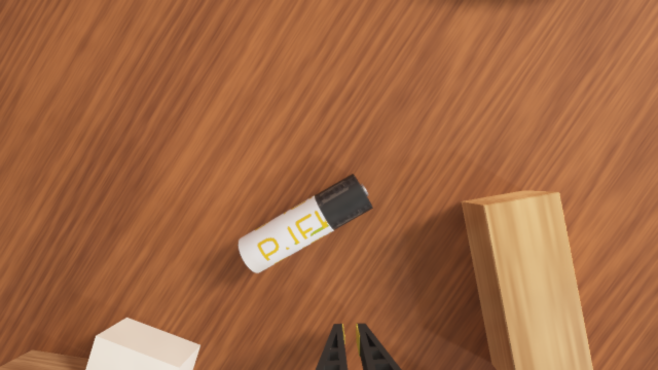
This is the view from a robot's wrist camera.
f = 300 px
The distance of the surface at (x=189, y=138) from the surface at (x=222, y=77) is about 40 millimetres.
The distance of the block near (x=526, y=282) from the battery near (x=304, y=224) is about 104 millimetres.
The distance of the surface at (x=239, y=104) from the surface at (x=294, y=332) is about 134 millimetres.
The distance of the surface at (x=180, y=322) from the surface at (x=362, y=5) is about 208 millimetres.
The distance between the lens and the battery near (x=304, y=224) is 150 millimetres.
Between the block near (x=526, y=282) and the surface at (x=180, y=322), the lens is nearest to the block near (x=526, y=282).
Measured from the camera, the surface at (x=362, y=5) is 168 millimetres away.
